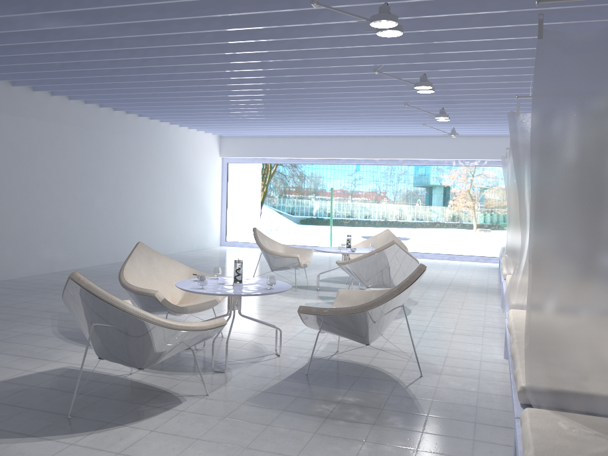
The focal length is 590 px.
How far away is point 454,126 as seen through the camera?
33.4 feet

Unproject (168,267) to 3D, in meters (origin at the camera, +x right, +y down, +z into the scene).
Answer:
(-1.15, 0.34, 4.98)

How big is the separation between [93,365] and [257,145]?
9321 millimetres

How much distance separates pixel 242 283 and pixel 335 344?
1.06 m

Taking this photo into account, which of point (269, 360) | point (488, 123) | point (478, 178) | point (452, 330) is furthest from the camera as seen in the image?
point (478, 178)

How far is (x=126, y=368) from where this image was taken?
387 centimetres

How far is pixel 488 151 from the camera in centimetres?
1138

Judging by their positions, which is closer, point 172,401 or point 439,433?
point 439,433

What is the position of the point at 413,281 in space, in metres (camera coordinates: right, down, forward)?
(0.71, 0.34, 3.82)

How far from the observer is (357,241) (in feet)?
46.1

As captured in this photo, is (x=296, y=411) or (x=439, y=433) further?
(x=296, y=411)

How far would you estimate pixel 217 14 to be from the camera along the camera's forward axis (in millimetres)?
4220

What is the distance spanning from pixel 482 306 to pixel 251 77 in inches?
146

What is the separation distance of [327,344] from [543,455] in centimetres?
294

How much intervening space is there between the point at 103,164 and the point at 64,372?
6.00m

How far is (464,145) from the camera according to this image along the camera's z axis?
1151 centimetres

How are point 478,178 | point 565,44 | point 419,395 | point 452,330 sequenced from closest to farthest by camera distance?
point 565,44 < point 419,395 < point 452,330 < point 478,178

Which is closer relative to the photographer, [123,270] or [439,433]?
[439,433]

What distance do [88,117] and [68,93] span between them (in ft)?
2.82

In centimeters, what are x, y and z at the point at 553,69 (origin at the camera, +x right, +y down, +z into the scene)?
(97, -62, 231)

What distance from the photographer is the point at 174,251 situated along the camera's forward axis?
1144 cm

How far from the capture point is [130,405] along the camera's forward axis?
127 inches

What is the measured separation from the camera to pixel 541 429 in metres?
2.04
